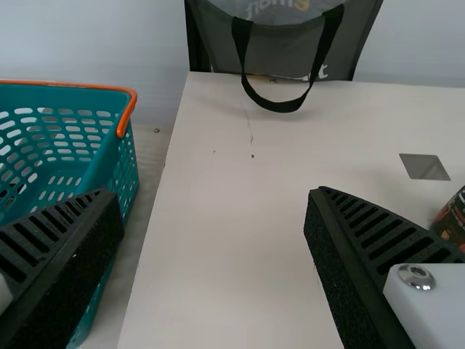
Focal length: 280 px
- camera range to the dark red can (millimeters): 315
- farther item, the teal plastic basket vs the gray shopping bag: teal plastic basket
